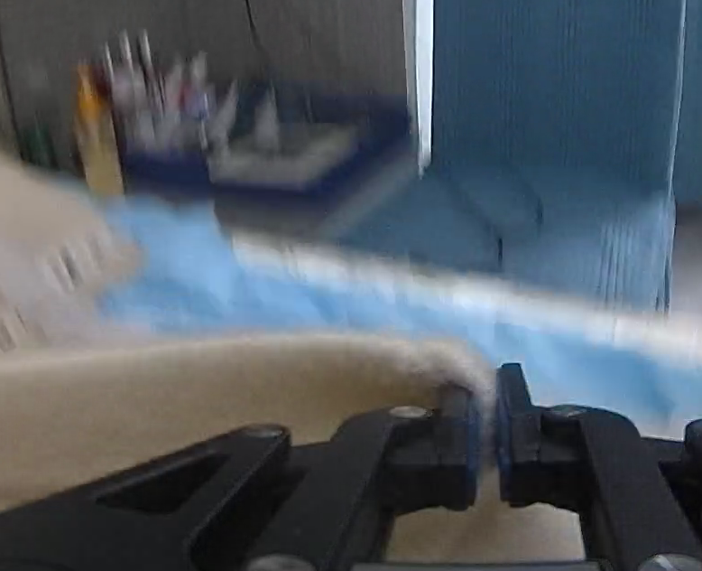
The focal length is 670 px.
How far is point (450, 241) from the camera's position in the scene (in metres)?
0.772

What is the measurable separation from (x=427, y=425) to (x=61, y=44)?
94.6 cm

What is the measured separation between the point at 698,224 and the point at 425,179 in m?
0.992

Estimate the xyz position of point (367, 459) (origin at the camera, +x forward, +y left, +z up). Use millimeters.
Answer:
(82, -2, -22)

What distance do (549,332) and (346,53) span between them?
73.0 centimetres

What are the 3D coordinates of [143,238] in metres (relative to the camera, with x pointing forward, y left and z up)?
(0.484, 0.156, 0.032)

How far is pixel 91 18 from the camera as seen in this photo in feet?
2.944

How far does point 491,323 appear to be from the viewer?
0.362 meters

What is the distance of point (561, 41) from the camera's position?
0.814 meters

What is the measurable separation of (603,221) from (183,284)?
1.856 feet

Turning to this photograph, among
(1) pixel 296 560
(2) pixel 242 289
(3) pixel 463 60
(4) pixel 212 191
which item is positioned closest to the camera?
(1) pixel 296 560

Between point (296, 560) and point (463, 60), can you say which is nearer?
point (296, 560)

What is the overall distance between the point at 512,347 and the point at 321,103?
2.345 feet

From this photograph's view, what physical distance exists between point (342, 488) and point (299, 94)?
95.1 centimetres

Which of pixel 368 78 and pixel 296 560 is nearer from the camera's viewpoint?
pixel 296 560

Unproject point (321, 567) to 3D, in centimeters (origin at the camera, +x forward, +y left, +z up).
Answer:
(6.2, 0.4, -2.8)

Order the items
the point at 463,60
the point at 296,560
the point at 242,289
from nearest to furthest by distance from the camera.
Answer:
the point at 296,560
the point at 242,289
the point at 463,60

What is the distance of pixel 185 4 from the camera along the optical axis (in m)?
1.022

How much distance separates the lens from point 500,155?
0.916m

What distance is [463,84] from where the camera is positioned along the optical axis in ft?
2.975

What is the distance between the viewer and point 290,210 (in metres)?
0.738

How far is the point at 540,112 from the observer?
0.866m
